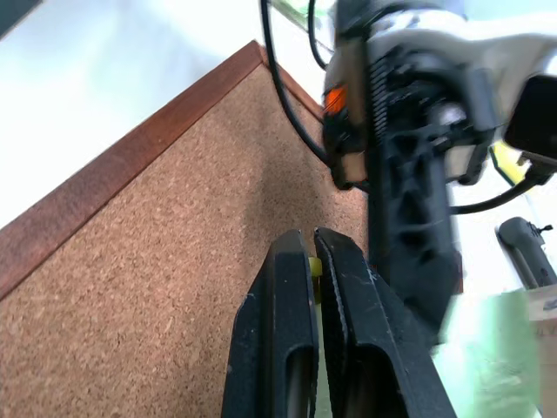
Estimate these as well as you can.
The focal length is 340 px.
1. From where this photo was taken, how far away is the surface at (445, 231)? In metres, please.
0.096 metres
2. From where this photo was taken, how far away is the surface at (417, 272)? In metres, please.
0.096 metres
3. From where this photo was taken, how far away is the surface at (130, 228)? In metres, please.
0.147 metres
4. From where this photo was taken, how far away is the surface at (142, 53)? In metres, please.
0.201 metres
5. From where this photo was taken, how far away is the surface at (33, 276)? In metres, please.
0.117 metres
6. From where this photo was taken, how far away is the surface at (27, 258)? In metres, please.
0.117 metres
